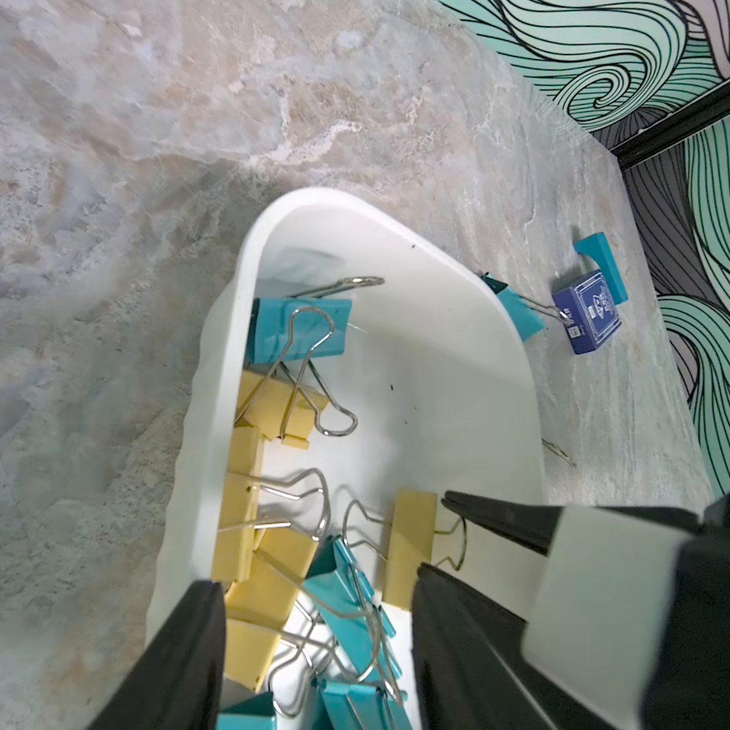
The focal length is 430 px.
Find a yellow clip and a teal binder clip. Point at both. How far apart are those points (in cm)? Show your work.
Yellow clip: pixel (262, 597), depth ≈ 16.0 cm
Teal binder clip: pixel (335, 584), depth ≈ 18.3 cm
Difference in the image plane ≈ 2.9 cm
Depth difference = 18.3 - 16.0 = 2.3 cm
Total distance = √(difference in the image plane² + depth difference²) = √(2.9² + 2.3²) = 3.7 cm
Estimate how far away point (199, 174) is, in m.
0.20
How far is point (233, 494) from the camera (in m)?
0.16
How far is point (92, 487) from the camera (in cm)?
14.8
